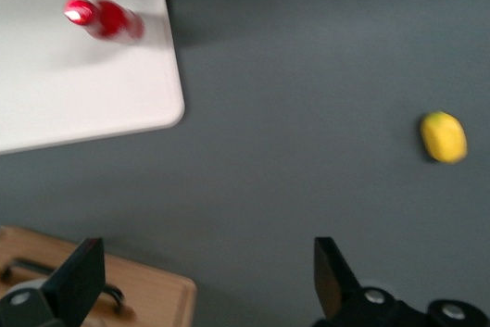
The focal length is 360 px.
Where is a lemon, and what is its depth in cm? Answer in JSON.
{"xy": [443, 136], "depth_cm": 53.6}
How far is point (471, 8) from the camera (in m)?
0.553
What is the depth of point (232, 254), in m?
0.612
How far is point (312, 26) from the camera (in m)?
0.555
